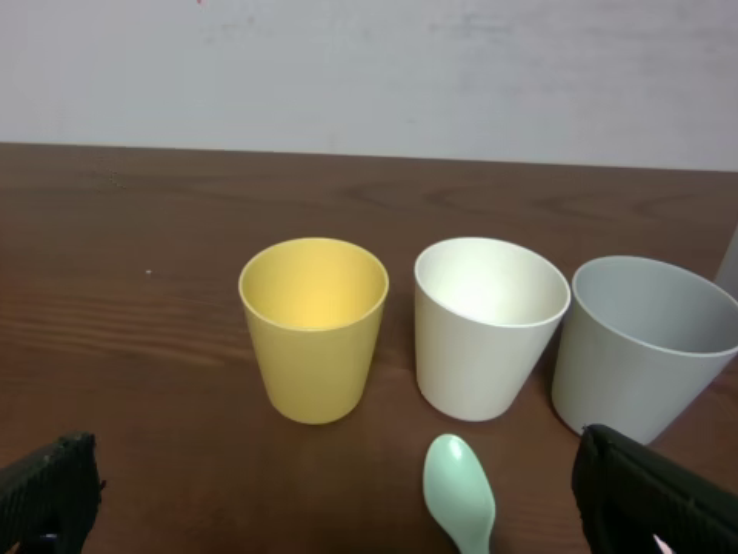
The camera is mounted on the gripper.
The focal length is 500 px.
If the gripper's fingertips can travel only 0.1m, is the yellow cup near <314, 279> within reach? Format: JSON
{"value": false}
i want the yellow cup near <314, 279> where the teal spoon near <457, 491> is. how far left/right, up/down and forward/back in camera terms? Report lengths in m. Round it. Use signs: + is right and down and forward. Format: JSON
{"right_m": 0.07, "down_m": 0.10, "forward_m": -0.05}
